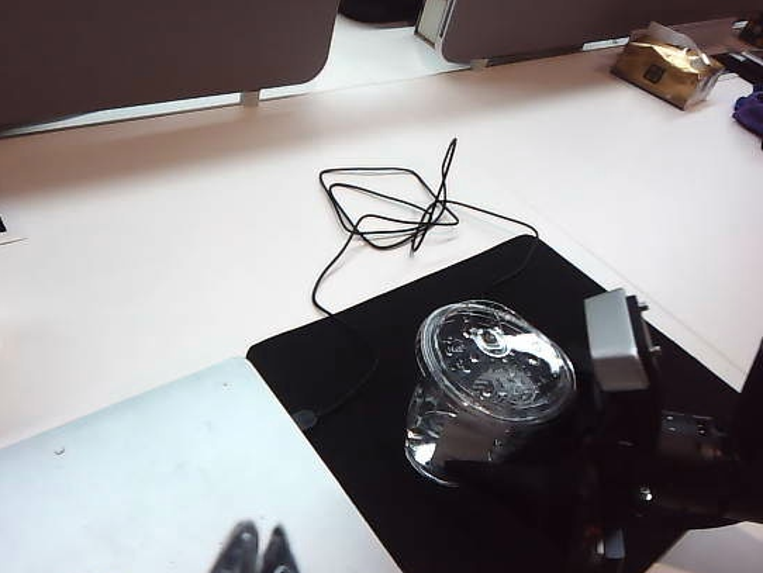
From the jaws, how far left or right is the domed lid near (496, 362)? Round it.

My estimate is 11cm to the right.

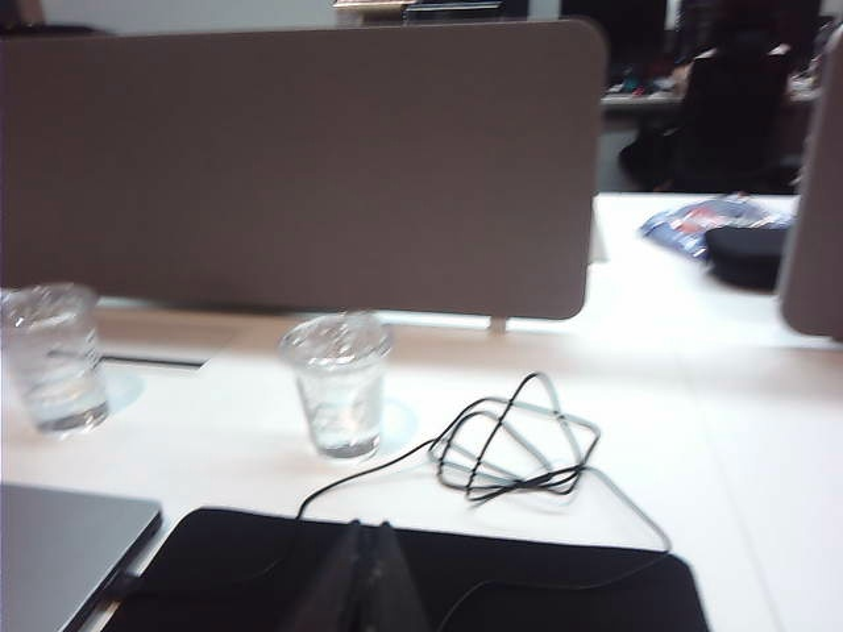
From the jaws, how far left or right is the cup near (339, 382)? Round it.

My estimate is 7cm to the left.

